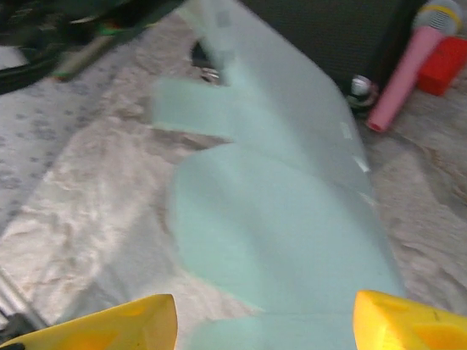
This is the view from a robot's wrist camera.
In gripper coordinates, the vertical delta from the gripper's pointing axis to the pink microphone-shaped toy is thirty-eight millimetres up.
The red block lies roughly three hundred eighty-seven millimetres from the fingertips.
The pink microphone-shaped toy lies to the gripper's right.
